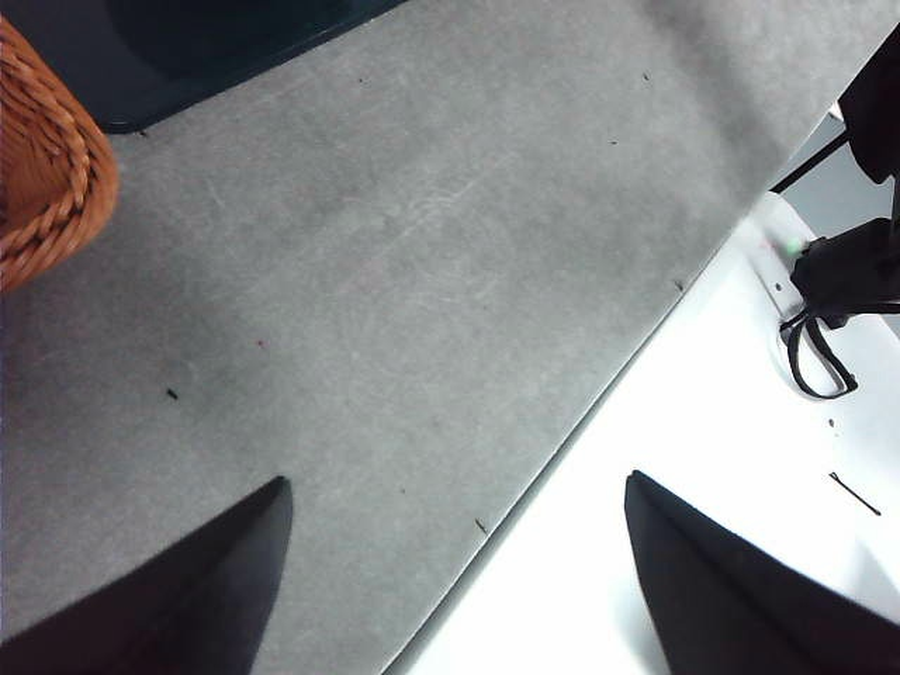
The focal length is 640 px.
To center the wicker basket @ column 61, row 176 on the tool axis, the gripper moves 14.1 cm to the left and 4.5 cm up.
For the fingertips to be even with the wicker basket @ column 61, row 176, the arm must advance 12.6 cm.
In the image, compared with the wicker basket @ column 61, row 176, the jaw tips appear lower.
